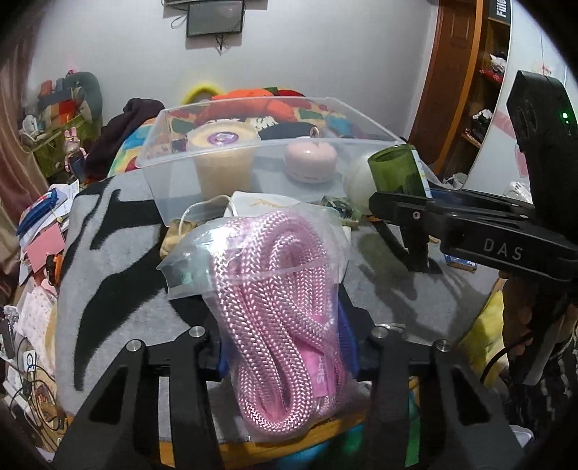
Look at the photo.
Prompt: I want to know how far the spot at (451, 268) is from the camera. Report lengths in cm. Tell me briefly.
Response: That's 18.9 cm.

Prompt: I want to know how far the spot at (433, 109) is from the camera. Report lengths in cm. Tell me briefly.
Response: That's 165.2 cm.

Prompt: I want to know how far the spot at (430, 176) is from the camera. Report lengths in cm. Tell me briefly.
Response: That's 32.8 cm.

Prompt: I want to know how far the spot at (286, 358) is from the camera. Report lengths in cm. Tell me briefly.
Response: That's 8.0 cm.

Prompt: I want to know how far the spot at (167, 90) is from the camera. Report lengths in cm. Tell me briefly.
Response: That's 123.8 cm.

Prompt: I want to know how far the spot at (446, 345) is from the camera. Report lengths in cm. Tell me briefly.
Response: That's 6.1 cm.

